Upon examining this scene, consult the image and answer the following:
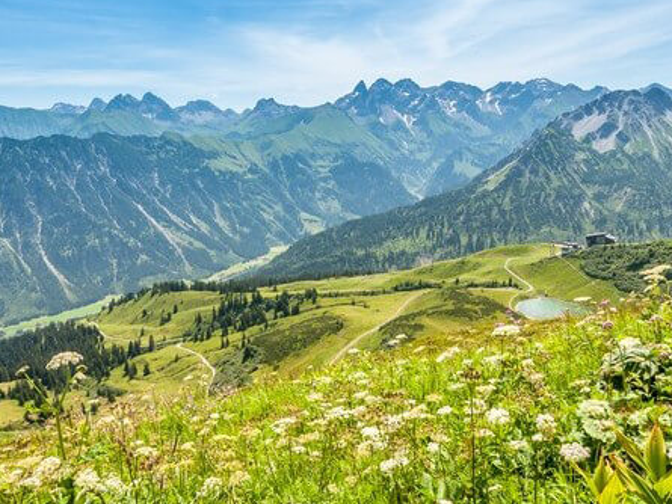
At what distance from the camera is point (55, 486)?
27.9 ft

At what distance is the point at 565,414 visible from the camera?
824 cm

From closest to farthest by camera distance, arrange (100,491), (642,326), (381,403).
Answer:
(100,491) < (381,403) < (642,326)

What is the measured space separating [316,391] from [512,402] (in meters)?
6.18

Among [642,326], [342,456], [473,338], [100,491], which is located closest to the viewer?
[100,491]

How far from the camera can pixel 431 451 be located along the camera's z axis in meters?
7.45

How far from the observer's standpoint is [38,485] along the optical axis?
7281 millimetres

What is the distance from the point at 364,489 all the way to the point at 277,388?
10082 millimetres

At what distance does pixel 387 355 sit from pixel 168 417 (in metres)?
7.27

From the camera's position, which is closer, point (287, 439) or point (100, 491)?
point (100, 491)

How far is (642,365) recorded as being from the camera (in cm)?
909

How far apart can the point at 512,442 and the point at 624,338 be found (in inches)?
222

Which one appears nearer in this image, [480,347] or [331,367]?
[480,347]

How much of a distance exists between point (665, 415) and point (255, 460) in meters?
6.08

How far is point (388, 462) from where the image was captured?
21.6ft

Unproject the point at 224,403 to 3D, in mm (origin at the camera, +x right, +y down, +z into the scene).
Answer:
(-3016, 4180, 16859)

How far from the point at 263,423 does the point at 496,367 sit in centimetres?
471

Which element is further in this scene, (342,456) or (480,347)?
(480,347)

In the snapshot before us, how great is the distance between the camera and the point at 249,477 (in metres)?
8.33

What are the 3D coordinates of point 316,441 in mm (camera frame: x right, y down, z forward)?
(-266, 2871, 9171)

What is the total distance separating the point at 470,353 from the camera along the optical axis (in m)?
13.6

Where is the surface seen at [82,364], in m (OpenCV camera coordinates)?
(-3.40, 1.52, 8.42)

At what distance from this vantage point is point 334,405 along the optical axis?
11972 millimetres
